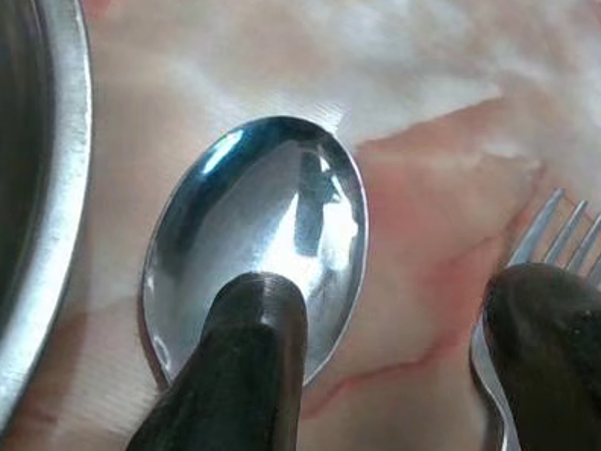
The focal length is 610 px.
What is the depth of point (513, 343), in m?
0.091
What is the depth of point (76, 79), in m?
0.093
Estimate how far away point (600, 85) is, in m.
0.192
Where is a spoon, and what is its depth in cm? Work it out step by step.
Pixel: (272, 228)
Edge pixels: (147, 249), (366, 249)
Apparent span = 366 - 147 = 219 px
Physical span ≈ 5.0 cm
Distance = focal length * physical span / apparent span = 610 * 5.0 / 219 = 13.9 cm
